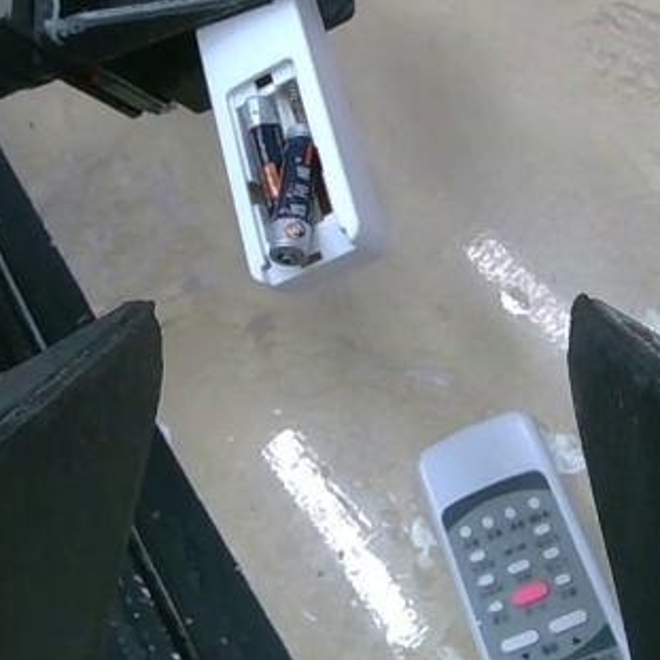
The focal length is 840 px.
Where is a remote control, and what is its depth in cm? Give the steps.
Position in the image: (525, 565)
Edges: (464, 600), (592, 555)
Size in the image = √((592 − 464)² + (600 − 555)²) = 136 px
Physical size ≈ 5.1 cm
Depth = focal length × physical size / size in the image = 840 × 5.1 / 136 = 31.5 cm
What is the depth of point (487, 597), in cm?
31.0
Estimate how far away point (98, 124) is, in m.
0.539
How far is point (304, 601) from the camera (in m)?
0.350
